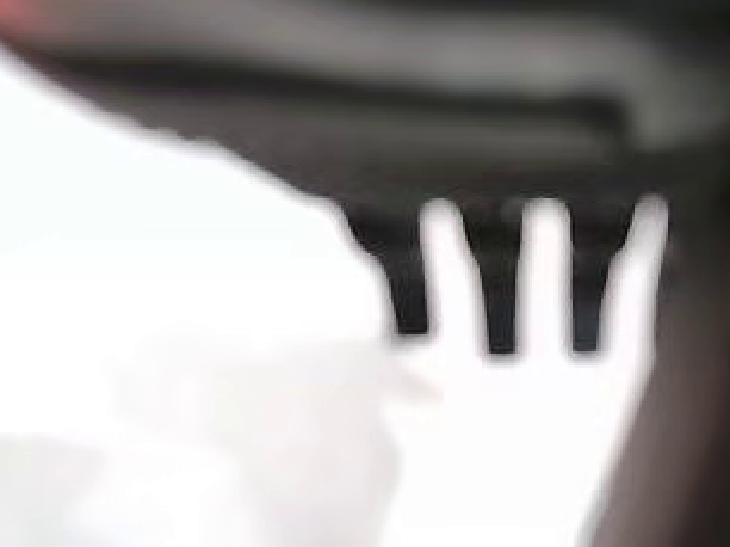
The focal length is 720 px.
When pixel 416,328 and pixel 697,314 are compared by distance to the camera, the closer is pixel 697,314.
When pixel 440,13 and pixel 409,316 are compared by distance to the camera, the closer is pixel 440,13.
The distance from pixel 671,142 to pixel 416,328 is 112 mm.
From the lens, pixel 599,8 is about 47 mm away.
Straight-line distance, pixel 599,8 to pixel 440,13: 10 mm.
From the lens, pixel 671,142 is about 53 mm away.
